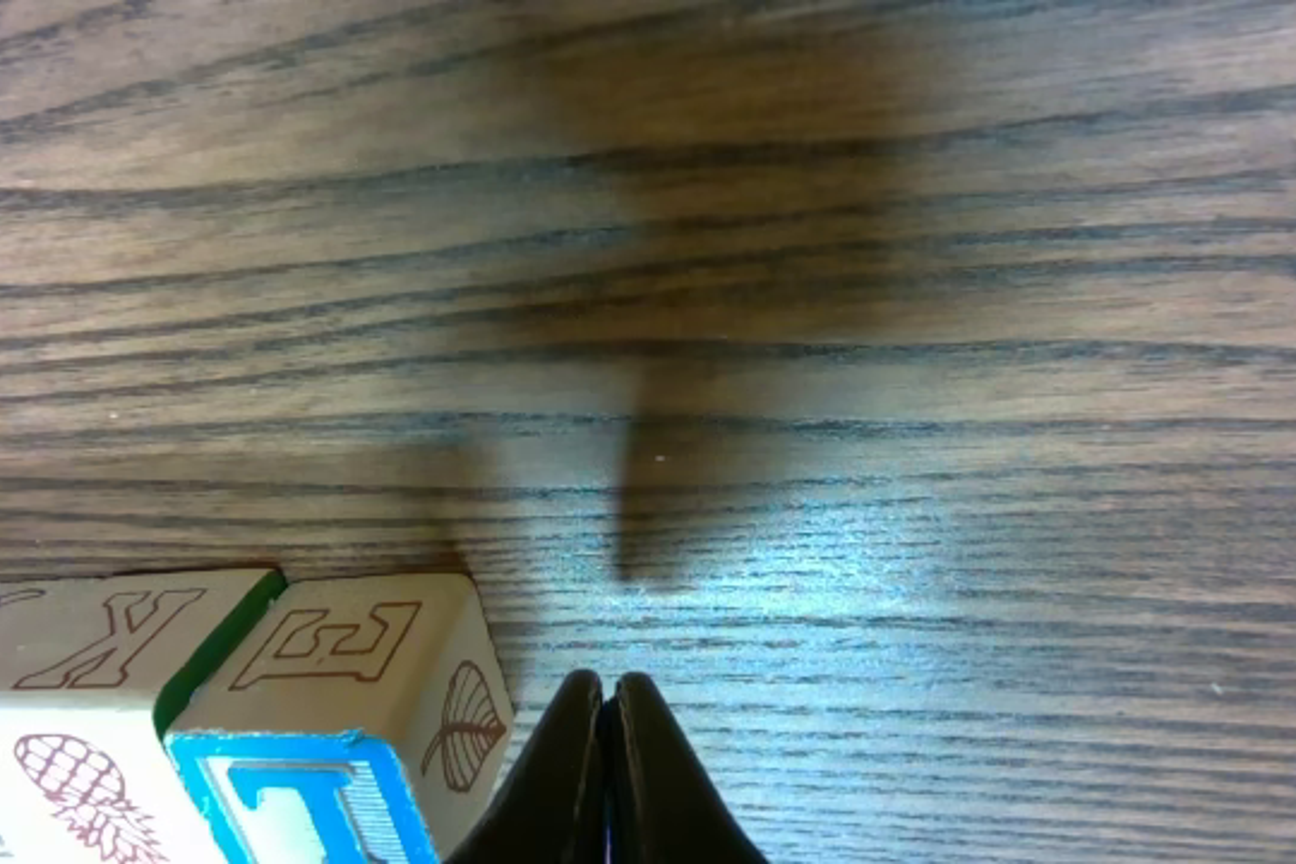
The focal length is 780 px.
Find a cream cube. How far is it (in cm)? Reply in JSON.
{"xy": [337, 735], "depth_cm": 8.6}
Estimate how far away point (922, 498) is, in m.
0.10
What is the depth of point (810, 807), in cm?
12.2
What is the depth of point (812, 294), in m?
0.09
